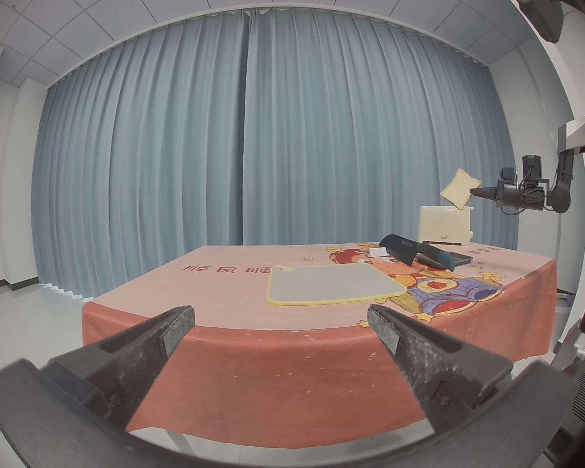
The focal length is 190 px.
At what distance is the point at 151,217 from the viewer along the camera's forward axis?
3.769 feet

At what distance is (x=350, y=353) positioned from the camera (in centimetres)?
19.1

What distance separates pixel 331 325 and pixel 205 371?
0.528ft

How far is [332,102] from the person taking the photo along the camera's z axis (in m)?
1.159

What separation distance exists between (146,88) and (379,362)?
2.088 m

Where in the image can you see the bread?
(459, 189)

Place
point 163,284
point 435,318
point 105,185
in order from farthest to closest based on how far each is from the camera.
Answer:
1. point 105,185
2. point 163,284
3. point 435,318

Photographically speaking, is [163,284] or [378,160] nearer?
[163,284]

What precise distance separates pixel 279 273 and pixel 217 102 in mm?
1348

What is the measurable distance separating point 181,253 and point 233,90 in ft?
4.123

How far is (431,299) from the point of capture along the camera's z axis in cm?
25.9

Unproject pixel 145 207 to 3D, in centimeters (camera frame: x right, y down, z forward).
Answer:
(-108.8, -17.9, 113.6)

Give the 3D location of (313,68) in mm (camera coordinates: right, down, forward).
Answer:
(191, -1256, 1116)

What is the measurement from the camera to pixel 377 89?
115.2 cm

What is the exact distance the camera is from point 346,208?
1.258 metres

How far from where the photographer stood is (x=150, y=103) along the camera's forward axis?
3.427ft

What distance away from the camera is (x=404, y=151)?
4.039ft

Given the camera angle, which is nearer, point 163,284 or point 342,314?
point 342,314
